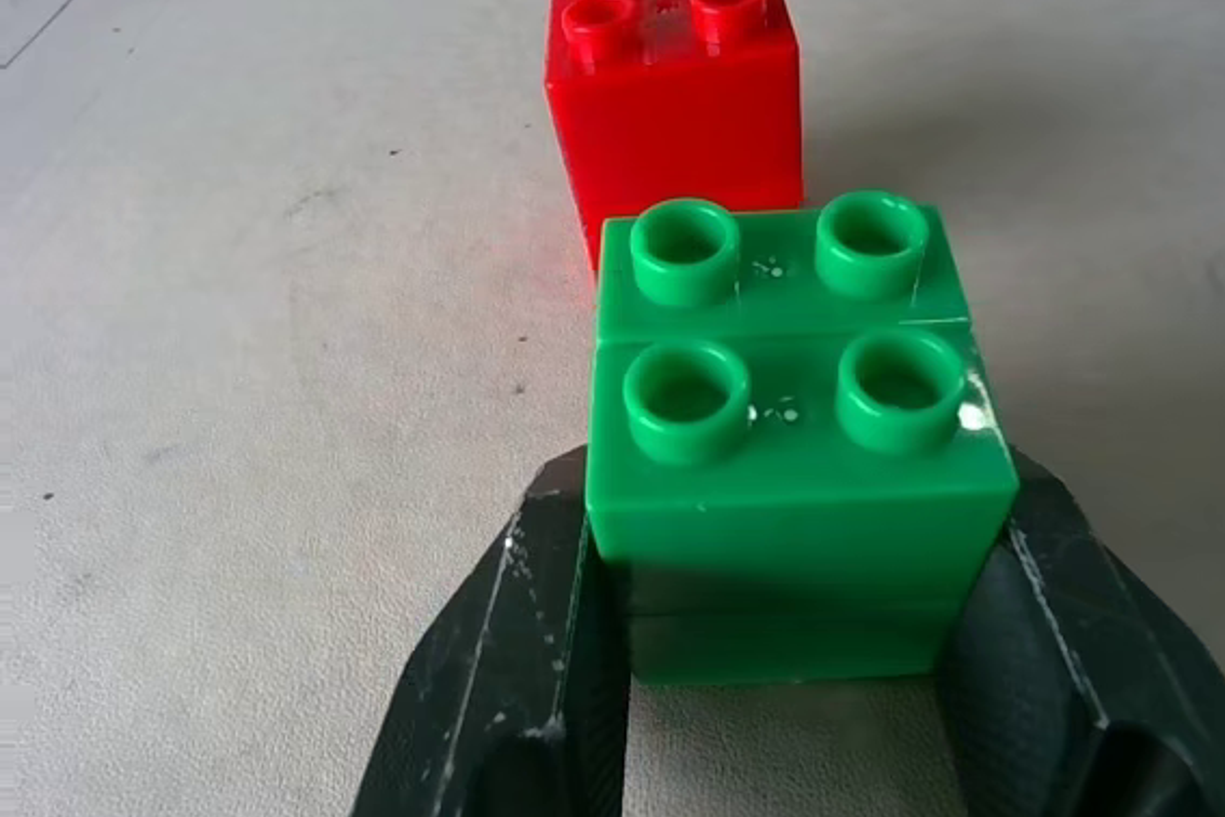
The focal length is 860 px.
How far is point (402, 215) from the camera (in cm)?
14.5
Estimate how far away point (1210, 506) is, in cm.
8.5
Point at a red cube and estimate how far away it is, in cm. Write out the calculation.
Position in the image: (675, 89)
Edges: (554, 115), (798, 50)
Apparent size = sqrt((798 - 554)^2 + (115 - 50)^2) = 253 px
Physical size: about 3.0 cm
Depth = focal length * physical size / apparent size = 860 * 3.0 / 253 = 10.2 cm
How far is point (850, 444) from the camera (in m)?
0.069
